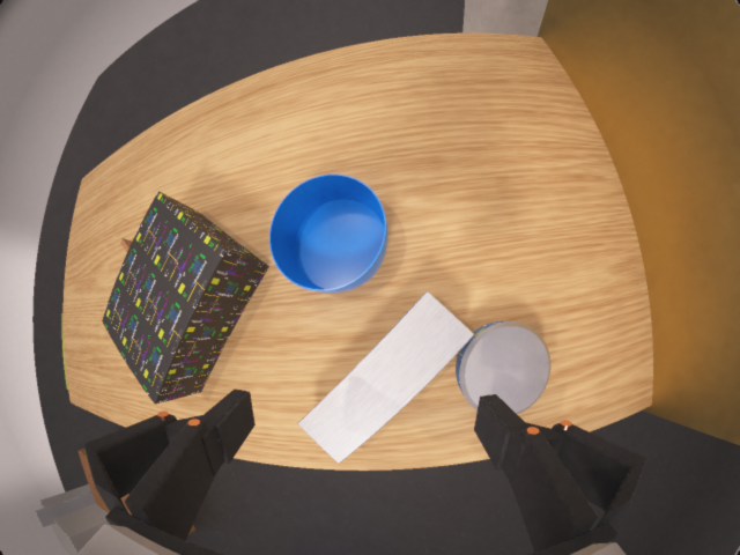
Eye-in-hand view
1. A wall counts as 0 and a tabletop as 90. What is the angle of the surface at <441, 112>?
90°
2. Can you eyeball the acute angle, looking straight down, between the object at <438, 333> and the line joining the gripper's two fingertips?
47°
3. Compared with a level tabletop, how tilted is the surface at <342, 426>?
0°
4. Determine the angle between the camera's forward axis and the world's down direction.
13°
